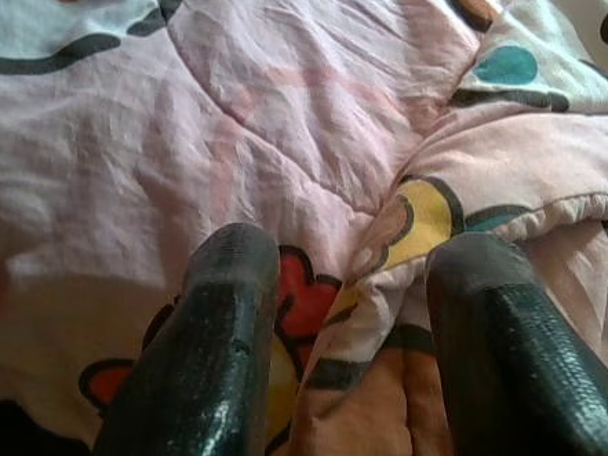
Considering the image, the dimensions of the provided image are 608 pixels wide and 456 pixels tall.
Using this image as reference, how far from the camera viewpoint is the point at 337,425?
18.6 cm

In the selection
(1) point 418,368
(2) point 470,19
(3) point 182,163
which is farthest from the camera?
(2) point 470,19

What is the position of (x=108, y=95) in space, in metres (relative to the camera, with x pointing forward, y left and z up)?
(0.231, 0.081, 0.055)

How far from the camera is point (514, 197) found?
204 millimetres

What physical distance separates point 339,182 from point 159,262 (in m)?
0.082

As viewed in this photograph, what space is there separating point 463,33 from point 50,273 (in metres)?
0.242

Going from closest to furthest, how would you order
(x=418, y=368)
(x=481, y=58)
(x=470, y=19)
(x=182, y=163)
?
1. (x=418, y=368)
2. (x=182, y=163)
3. (x=481, y=58)
4. (x=470, y=19)

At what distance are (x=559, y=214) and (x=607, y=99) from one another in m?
0.092

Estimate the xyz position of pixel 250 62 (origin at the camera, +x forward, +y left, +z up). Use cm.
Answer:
(25.9, 2.5, 7.7)

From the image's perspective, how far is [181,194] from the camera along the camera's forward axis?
219 mm

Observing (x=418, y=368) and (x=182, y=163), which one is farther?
(x=182, y=163)

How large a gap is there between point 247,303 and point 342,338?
0.372 feet

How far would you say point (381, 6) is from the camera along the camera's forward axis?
0.312 m

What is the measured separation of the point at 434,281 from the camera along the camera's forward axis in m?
0.096

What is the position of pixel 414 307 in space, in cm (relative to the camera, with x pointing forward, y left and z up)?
(20.6, -4.1, -3.0)

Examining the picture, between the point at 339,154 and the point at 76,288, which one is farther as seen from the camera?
the point at 339,154

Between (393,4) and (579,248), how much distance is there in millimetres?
177

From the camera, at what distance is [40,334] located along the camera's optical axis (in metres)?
0.220

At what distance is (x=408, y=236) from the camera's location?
192 mm

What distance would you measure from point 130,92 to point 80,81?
0.020 m

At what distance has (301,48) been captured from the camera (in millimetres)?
274

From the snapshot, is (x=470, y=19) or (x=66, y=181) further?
(x=470, y=19)

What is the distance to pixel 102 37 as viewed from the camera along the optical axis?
24.4cm
